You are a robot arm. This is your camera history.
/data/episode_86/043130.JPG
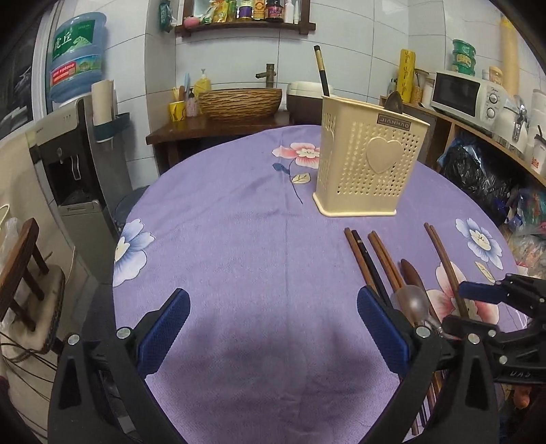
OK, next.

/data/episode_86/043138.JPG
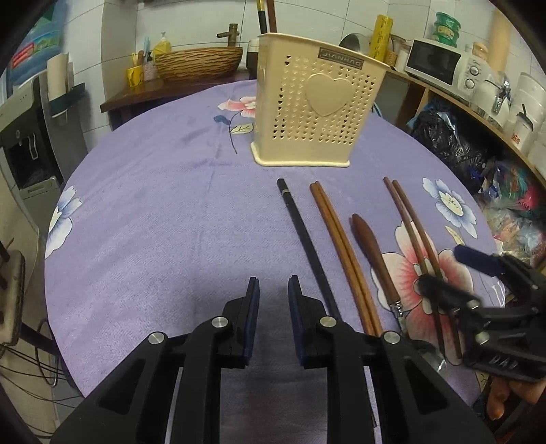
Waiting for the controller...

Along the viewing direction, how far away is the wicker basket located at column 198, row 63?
54.4 centimetres

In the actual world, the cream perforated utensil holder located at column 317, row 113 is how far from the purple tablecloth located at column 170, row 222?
18.5 centimetres

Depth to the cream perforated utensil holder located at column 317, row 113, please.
19.8 centimetres

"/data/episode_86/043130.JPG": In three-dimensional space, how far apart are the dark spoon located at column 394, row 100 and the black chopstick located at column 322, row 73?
11.3 centimetres

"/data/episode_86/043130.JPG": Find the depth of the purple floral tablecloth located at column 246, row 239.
23.7 centimetres

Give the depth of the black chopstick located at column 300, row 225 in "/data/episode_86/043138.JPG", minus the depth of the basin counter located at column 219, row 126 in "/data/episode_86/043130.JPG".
-54.3 centimetres

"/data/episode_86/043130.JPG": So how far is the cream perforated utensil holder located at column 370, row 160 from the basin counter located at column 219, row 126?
67.5 centimetres

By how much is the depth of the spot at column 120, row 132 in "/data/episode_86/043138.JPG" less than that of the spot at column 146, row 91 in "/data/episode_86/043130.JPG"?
33.7 centimetres

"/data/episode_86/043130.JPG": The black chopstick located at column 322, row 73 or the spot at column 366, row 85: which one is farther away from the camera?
The spot at column 366, row 85

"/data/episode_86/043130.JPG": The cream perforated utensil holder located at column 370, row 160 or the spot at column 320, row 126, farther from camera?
The spot at column 320, row 126

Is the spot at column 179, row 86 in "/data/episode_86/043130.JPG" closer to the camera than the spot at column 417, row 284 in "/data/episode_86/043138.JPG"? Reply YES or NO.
NO

